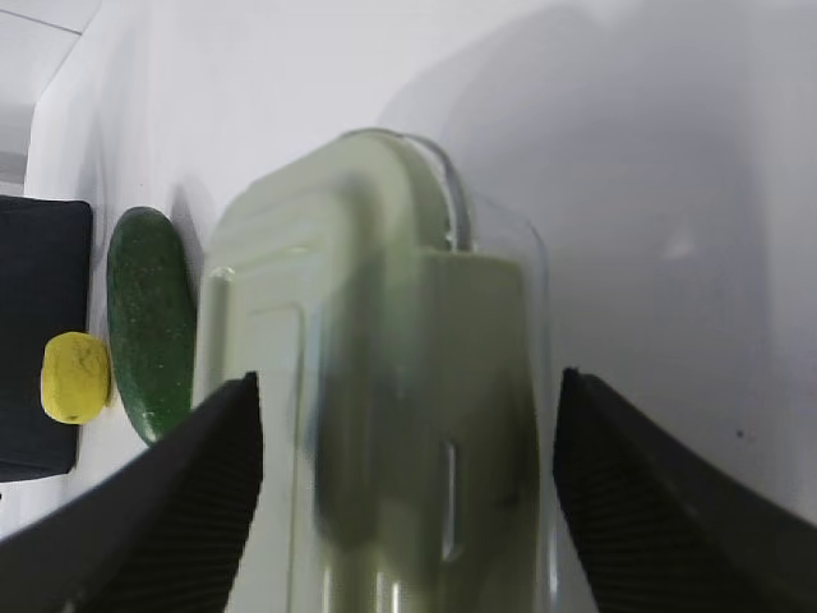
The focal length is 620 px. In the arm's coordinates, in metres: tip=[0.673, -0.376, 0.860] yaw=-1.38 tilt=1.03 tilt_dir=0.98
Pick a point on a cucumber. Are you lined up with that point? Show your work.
Cucumber: at (151, 312)
Where the gripper would land if lowered straight down: (405, 414)
Gap right in the image: about -0.223 m
Gap up in the image: about 0.055 m
Image right, in the arm's axes = (cos(yaw), sin(yaw)) = (cos(-1.38), sin(-1.38)) = (0.190, -0.982)
Image up, in the arm's axes = (-sin(yaw), cos(yaw)) = (0.982, 0.190)
Move = gap right * image right + gap up * image up = -0.223 * (0.190, -0.982) + 0.055 * (0.982, 0.190) = (0.012, 0.229) m
New position = tip + move = (0.673, -0.376) + (0.012, 0.229) = (0.685, -0.147) m
Distance to move = sqrt(0.012^2 + 0.229^2) = 0.229 m
Lined up (within 0.02 m)? 0.229 >= 0.02, so no
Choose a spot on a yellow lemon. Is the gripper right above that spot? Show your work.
Yellow lemon: at (74, 379)
Where the gripper would land if lowered straight down: (405, 414)
Gap right in the image: about -0.393 m
Gap up in the image: about 0.033 m
Image right, in the arm's axes = (cos(yaw), sin(yaw)) = (cos(-1.38), sin(-1.38)) = (0.190, -0.982)
Image up, in the arm's axes = (-sin(yaw), cos(yaw)) = (0.982, 0.190)
Move = gap right * image right + gap up * image up = -0.393 * (0.190, -0.982) + 0.033 * (0.982, 0.190) = (-0.042, 0.392) m
New position = tip + move = (0.673, -0.376) + (-0.042, 0.392) = (0.631, 0.016) m
Distance to move = sqrt((-0.042)^2 + 0.392^2) = 0.394 m
Lined up (within 0.02 m)? 0.394 >= 0.02, so no
